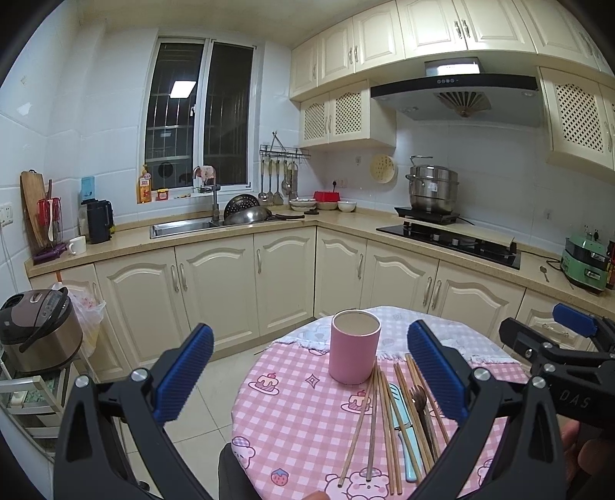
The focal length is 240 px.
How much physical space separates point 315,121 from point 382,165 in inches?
25.24

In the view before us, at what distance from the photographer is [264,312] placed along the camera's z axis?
1426 mm

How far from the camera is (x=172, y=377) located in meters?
0.07

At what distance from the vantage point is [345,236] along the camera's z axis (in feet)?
4.32

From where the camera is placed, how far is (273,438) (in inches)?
10.06

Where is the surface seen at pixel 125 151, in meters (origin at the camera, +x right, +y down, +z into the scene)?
(-1.200, -0.692, 1.078)

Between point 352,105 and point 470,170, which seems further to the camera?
point 352,105

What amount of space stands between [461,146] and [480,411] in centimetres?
159.6

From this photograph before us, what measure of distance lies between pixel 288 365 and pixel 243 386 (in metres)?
0.10

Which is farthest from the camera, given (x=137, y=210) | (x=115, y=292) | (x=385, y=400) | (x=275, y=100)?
(x=275, y=100)

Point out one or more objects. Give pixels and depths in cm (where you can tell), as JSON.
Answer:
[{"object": "pink cylindrical cup", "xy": [354, 347], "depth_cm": 34.0}, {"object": "hob", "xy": [449, 240], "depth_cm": 94.9}, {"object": "dark fork", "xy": [419, 403], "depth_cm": 30.0}, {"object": "rice cooker", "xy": [37, 330]}, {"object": "light blue knife", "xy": [409, 454]}, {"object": "pink checked cloth", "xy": [291, 423], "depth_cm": 28.5}]

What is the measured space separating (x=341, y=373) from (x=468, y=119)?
61.68 inches

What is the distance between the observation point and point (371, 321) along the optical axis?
39.1cm

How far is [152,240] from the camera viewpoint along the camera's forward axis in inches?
37.31

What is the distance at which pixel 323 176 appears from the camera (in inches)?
84.12

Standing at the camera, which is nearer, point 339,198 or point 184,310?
point 184,310

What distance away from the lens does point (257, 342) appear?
144.9 cm

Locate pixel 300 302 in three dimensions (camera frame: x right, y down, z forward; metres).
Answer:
(-0.061, 0.305, 1.595)
